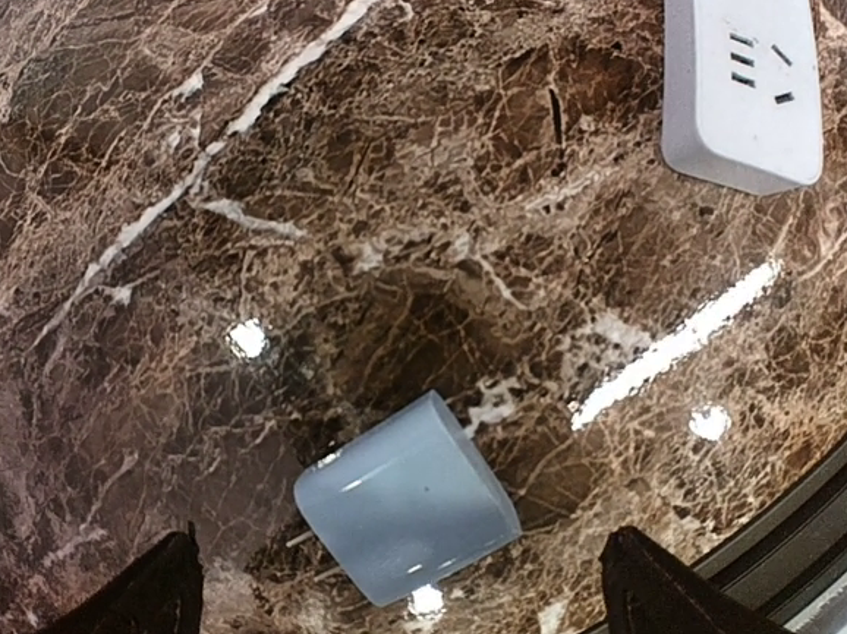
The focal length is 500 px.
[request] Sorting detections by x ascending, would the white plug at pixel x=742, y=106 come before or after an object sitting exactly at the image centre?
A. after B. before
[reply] A.
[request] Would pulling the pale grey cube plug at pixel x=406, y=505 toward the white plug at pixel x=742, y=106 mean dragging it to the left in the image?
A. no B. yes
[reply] A.
